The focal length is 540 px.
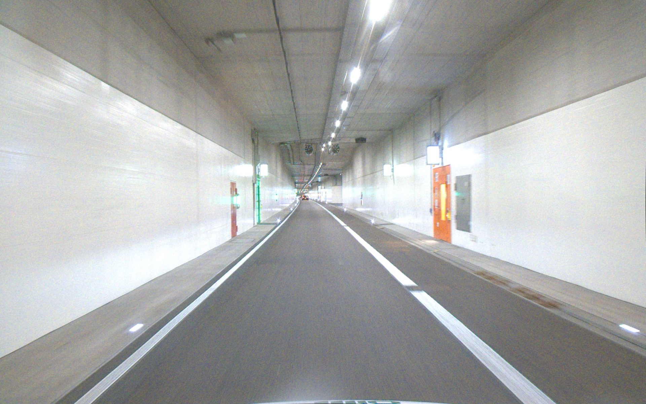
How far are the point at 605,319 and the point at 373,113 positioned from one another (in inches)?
714

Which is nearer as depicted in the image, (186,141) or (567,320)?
(567,320)

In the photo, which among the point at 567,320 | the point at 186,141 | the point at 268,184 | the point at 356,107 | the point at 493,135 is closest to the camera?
the point at 567,320

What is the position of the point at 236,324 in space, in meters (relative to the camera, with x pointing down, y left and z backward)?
(1.48, 1.13, -6.71)

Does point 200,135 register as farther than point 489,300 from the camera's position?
Yes

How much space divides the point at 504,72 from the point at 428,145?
27.4ft

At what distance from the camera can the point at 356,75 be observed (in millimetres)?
16113

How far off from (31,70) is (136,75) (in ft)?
11.6

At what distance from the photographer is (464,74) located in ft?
53.3

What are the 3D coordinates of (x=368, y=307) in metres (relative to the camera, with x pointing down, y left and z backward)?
(1.46, -0.56, -7.66)

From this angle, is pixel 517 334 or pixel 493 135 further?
pixel 493 135

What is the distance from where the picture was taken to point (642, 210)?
24.8 feet

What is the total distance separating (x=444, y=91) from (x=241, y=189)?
8861 mm

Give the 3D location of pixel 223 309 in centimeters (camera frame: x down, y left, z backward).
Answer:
(145, 145, -749)

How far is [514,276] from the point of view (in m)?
10.4

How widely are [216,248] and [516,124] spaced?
8893 millimetres

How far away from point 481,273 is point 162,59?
7668 mm

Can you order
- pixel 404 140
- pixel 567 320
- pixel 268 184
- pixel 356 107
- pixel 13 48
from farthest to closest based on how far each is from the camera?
pixel 268 184 > pixel 404 140 > pixel 356 107 > pixel 567 320 > pixel 13 48

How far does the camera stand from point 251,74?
16.1m

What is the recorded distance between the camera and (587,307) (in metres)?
7.57

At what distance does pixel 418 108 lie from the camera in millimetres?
22925

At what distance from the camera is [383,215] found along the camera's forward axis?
34.3m

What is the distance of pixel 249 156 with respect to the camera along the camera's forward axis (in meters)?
25.6
